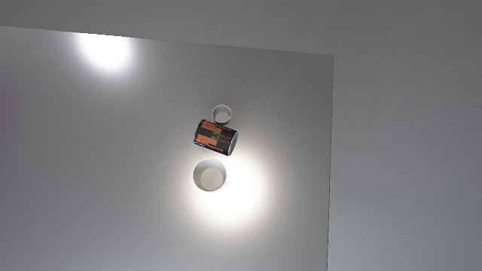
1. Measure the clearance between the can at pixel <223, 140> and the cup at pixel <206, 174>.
0.027 meters
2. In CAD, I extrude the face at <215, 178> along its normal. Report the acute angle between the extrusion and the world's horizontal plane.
90 degrees
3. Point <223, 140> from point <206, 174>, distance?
0.113 meters
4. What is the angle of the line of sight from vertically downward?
17 degrees
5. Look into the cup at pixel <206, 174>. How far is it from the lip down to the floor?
0.059 meters
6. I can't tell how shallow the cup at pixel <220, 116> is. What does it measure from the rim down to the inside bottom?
0.038 meters
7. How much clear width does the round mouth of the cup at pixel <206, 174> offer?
0.087 meters
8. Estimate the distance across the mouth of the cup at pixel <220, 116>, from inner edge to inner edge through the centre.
0.051 meters
